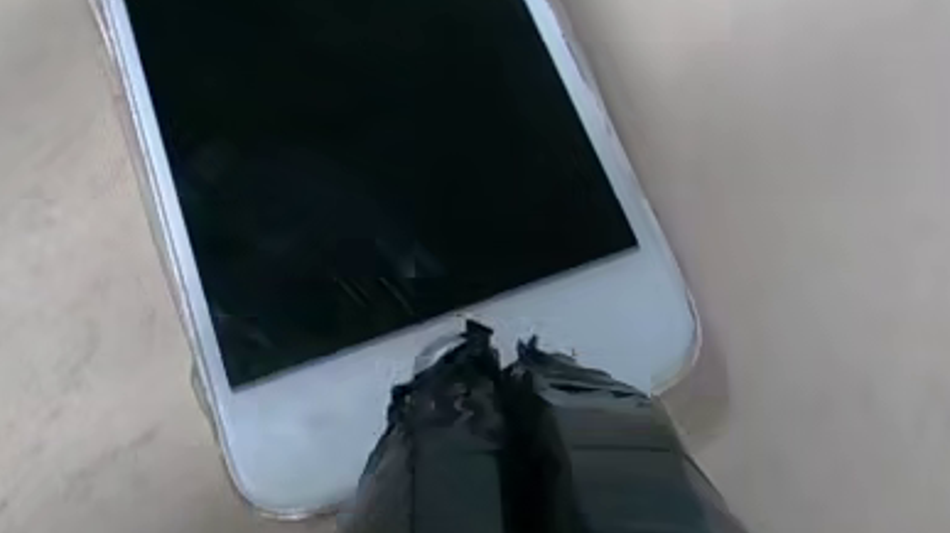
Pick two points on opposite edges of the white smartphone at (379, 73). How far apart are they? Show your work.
Physical size ≈ 5.9 cm
Opposite edges: (137, 160), (556, 11)
Size in the image = √((556 - 137)² + (160 - 11)²) = 445 px
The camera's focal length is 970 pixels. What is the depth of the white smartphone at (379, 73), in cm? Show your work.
Depth = focal length × physical size / size in the image = 970 × 5.9 / 445 = 12.9 cm
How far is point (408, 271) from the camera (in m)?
0.117
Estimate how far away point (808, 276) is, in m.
0.121
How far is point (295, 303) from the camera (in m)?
0.116
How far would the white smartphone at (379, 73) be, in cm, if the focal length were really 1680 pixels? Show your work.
Depth = focal length × physical size / size in the image = 1680 × 5.9 / 445 = 22.3 cm
